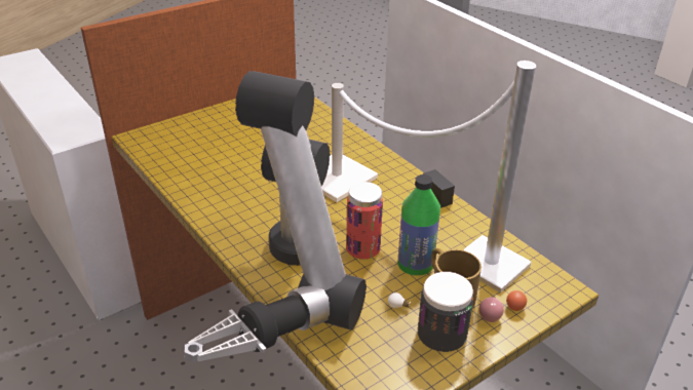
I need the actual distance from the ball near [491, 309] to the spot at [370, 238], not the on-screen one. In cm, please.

26

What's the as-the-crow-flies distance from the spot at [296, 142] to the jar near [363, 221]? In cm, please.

25

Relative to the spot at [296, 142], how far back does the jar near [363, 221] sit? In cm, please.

18

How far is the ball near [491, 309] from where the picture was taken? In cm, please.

119

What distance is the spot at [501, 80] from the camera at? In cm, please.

177

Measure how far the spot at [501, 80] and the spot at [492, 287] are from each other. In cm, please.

69

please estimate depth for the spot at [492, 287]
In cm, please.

128

